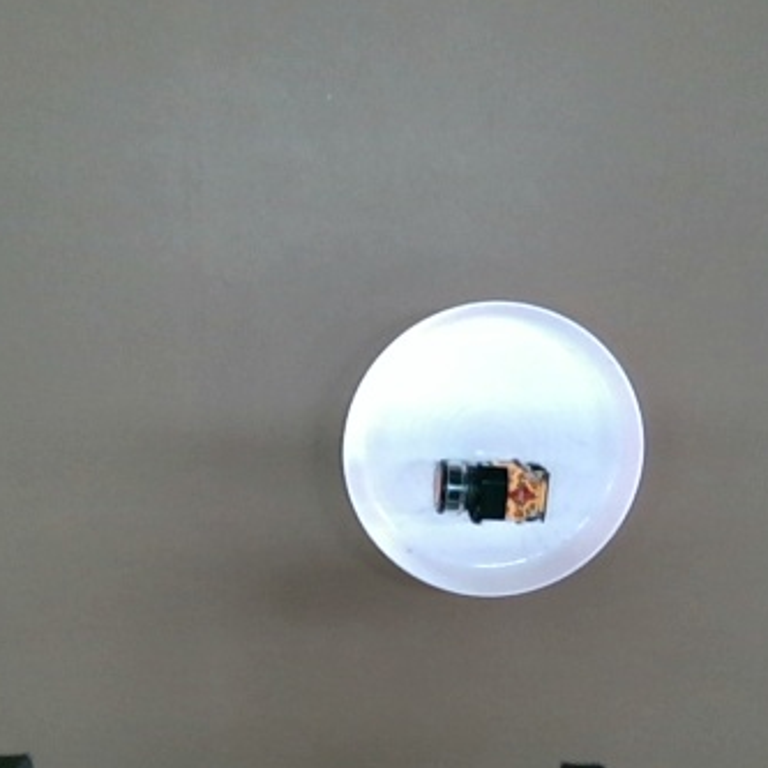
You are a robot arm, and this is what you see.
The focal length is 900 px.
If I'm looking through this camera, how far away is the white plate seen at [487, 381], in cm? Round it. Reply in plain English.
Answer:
The camera sees the white plate seen at [487, 381] at a depth of 56 centimetres.
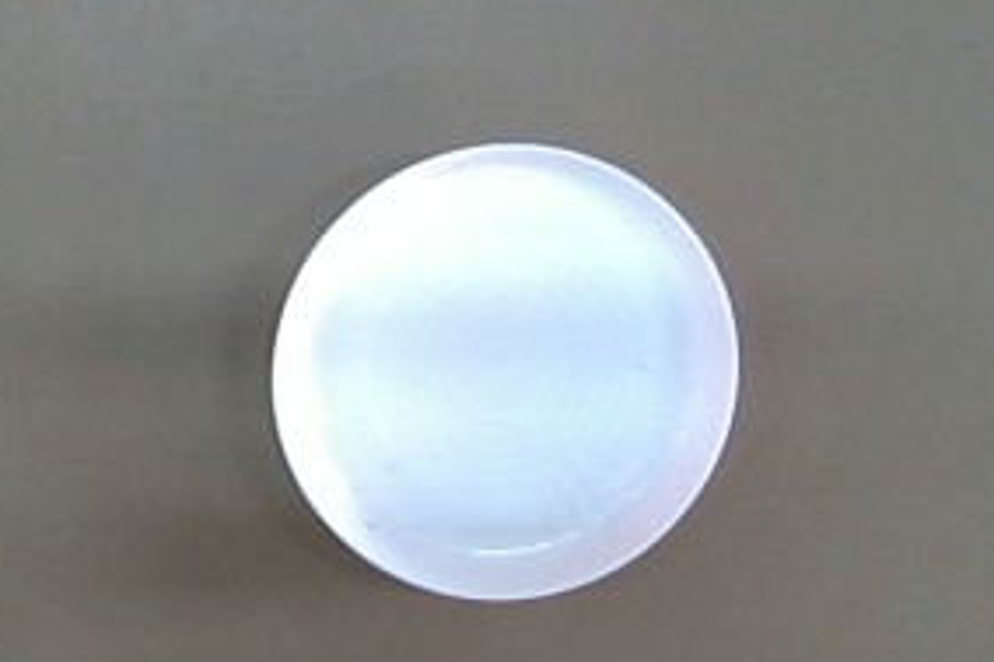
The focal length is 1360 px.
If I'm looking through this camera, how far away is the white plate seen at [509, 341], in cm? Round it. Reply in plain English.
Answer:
The camera sees the white plate seen at [509, 341] at a depth of 55 centimetres.
